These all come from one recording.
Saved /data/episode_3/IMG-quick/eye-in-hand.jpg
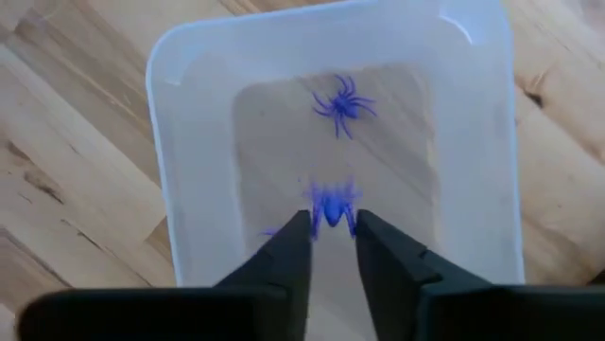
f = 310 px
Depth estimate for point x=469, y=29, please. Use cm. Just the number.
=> 11.4
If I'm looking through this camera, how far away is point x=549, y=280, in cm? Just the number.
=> 17.1
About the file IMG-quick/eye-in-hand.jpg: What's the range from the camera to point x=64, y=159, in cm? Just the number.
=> 18.9
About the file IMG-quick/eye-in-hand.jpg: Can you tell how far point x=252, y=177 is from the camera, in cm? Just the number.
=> 17.8
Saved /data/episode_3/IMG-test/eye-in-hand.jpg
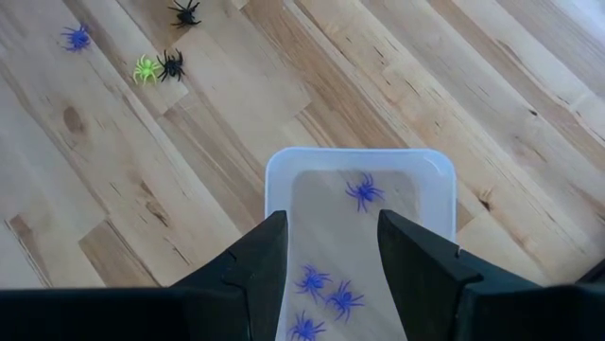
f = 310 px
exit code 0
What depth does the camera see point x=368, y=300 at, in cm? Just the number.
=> 26.0
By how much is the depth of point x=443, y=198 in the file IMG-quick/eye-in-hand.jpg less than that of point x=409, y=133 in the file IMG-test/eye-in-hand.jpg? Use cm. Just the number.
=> 10.2
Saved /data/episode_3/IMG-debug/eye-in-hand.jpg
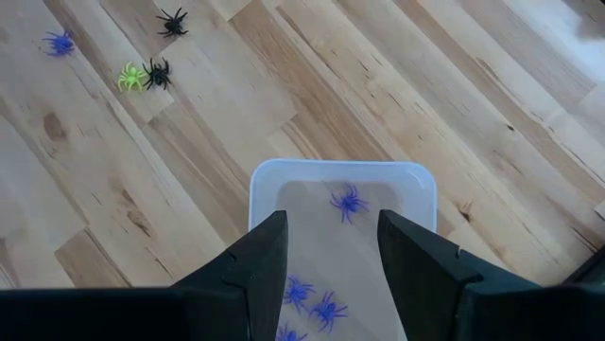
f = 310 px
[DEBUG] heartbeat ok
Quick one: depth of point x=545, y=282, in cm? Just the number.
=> 25.9
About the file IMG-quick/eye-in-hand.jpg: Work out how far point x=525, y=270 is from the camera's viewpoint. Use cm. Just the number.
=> 17.1
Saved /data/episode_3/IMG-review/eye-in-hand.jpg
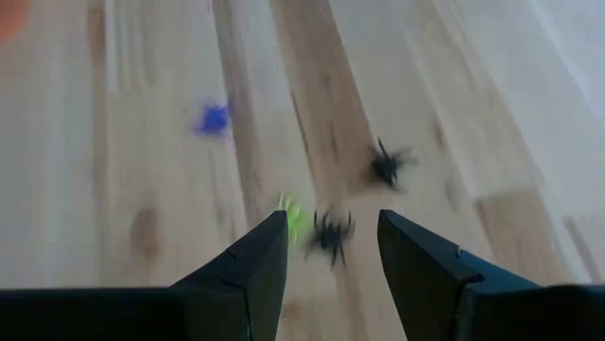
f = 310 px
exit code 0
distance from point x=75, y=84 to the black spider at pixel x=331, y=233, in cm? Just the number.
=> 22.1
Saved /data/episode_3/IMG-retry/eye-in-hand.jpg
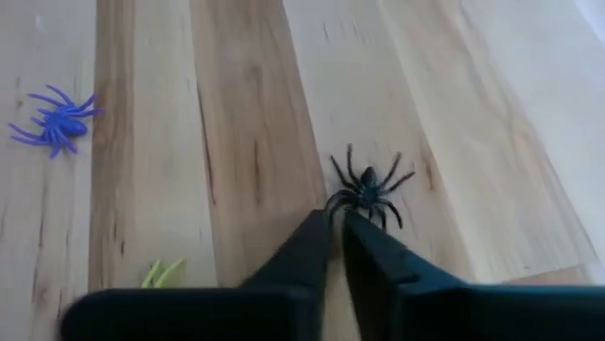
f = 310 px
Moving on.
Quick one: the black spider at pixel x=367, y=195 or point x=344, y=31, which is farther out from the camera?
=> point x=344, y=31
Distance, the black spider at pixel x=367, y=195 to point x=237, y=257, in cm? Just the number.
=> 4.3
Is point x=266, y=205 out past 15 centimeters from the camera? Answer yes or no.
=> no
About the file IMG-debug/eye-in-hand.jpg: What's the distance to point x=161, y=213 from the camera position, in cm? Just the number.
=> 28.2
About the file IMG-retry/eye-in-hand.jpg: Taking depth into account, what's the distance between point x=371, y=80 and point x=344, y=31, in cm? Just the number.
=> 2.6
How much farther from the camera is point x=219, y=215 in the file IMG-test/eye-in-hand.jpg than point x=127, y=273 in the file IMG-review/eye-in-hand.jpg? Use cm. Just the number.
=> 9.9
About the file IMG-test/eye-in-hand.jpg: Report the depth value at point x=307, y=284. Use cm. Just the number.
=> 26.6
